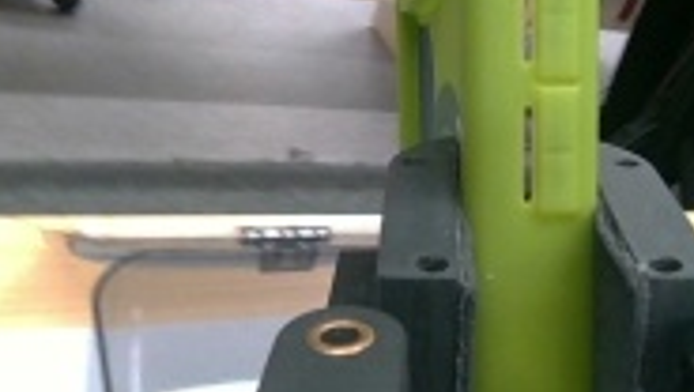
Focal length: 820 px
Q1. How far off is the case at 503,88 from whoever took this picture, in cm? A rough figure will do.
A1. 9 centimeters

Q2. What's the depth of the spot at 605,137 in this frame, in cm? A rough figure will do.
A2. 167 centimeters

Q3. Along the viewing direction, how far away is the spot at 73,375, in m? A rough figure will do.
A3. 0.34 meters

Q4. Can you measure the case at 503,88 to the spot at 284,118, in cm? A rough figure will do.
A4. 169 centimeters

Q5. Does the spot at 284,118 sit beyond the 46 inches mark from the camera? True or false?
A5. true

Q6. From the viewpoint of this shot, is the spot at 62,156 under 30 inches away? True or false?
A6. false

